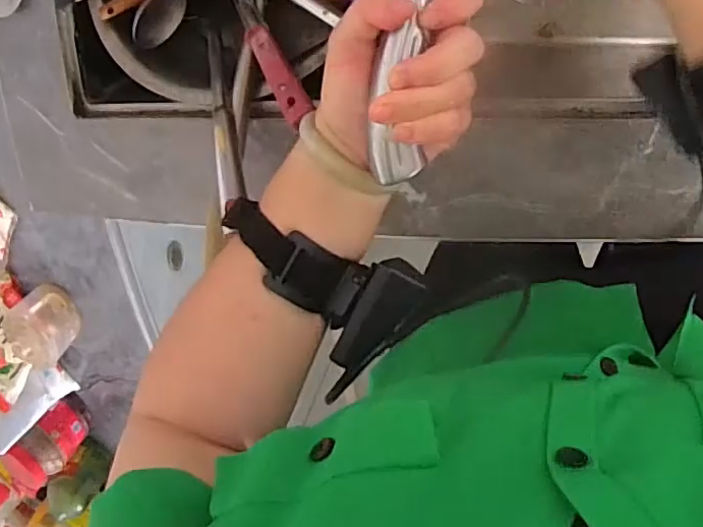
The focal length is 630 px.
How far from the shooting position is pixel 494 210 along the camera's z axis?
54.4cm

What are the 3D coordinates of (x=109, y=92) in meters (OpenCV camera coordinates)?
(-0.265, -0.165, 0.618)

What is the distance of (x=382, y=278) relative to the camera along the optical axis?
1.165 ft

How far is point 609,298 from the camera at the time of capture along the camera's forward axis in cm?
41.7

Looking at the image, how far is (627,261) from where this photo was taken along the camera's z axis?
0.59 meters

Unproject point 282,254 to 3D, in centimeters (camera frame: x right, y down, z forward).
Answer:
(-3.8, -0.4, 34.4)

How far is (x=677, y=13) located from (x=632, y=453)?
236 mm

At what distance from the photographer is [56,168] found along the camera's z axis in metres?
0.68

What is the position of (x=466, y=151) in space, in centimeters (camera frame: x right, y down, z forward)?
(9.9, -9.6, 52.4)

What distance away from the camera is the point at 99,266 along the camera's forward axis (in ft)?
2.41

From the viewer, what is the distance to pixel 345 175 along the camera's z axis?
1.132 ft

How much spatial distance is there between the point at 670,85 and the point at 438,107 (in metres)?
0.16

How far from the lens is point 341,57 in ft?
1.03

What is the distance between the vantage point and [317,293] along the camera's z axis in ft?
1.14
